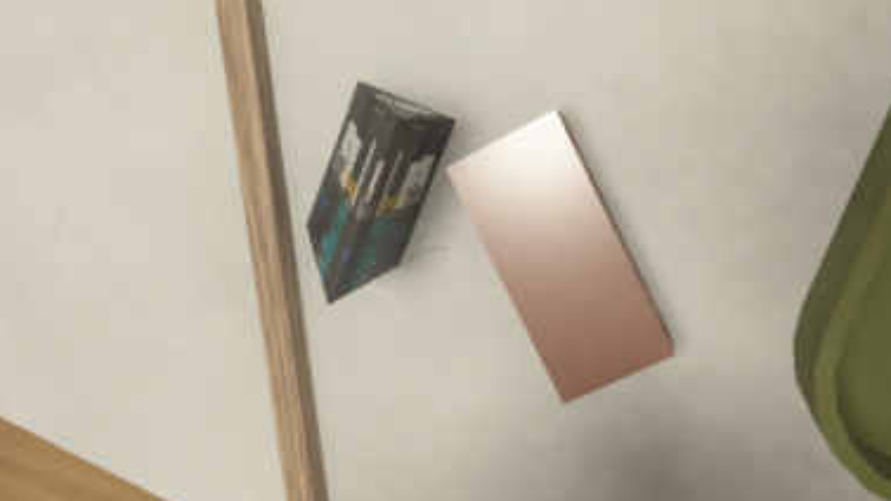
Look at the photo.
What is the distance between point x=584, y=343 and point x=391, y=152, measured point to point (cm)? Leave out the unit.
7.5
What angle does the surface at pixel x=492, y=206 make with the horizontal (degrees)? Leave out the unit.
0
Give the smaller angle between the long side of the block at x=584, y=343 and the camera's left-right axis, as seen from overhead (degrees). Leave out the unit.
63
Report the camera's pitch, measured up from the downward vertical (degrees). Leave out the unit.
12
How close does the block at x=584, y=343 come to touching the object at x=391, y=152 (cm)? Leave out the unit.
0.5
